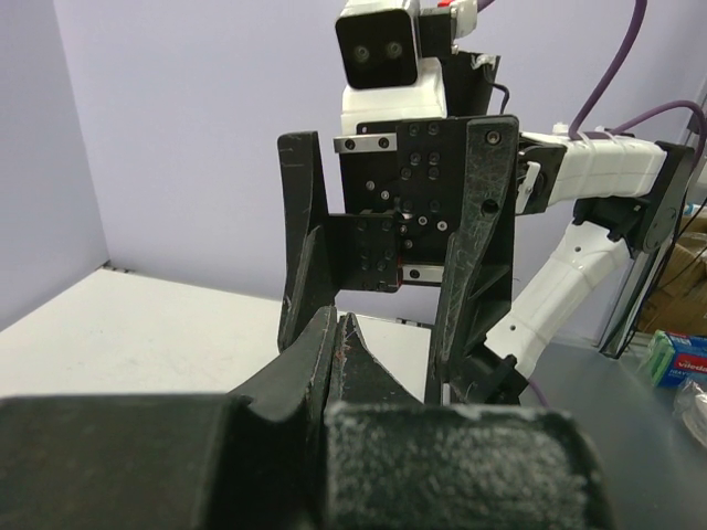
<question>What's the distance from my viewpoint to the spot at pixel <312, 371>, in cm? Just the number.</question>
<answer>9.1</answer>
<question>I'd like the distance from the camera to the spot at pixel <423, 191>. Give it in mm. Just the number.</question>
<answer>231</answer>
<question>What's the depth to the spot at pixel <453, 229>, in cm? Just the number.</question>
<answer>23.1</answer>
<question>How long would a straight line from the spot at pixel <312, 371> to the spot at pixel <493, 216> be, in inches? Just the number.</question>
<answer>5.4</answer>
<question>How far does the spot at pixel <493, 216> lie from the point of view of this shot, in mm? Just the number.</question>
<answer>197</answer>
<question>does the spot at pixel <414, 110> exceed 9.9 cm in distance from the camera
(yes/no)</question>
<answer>yes</answer>
